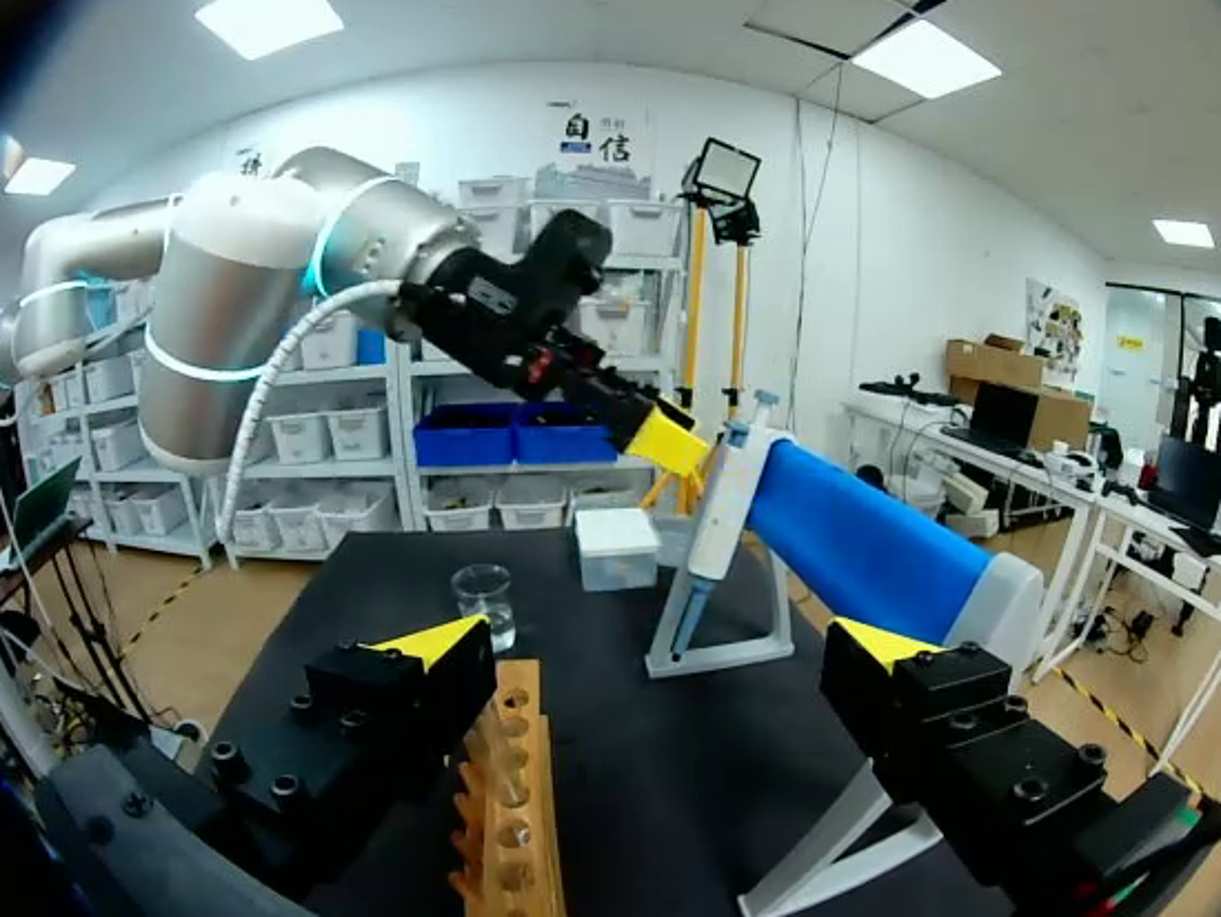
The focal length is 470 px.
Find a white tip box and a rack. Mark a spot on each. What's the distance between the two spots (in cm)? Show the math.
White tip box: pixel (618, 545), depth ~ 60.5 cm
Rack: pixel (509, 831), depth ~ 19.5 cm
Offset in the image plane ~ 10.6 cm
Depth offset = 60.5 - 19.5 = 41.0 cm
Straight-line distance = sqrt(offset in the image plane**2 + depth offset**2) = sqrt(10.6**2 + 41.0**2) = 42.3 cm
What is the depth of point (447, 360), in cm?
171.2
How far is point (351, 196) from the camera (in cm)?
21.2
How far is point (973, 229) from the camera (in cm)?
268.9
